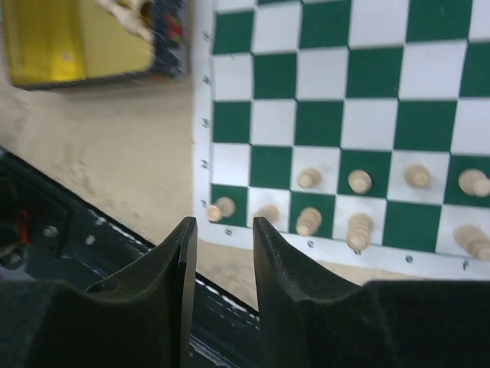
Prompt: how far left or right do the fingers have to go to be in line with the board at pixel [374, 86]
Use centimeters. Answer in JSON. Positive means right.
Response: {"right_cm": 11}

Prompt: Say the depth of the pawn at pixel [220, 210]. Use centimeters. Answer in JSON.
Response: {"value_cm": 28}

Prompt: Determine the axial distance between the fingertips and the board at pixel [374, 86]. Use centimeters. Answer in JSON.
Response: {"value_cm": 13}

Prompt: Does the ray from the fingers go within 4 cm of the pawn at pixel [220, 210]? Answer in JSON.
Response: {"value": false}

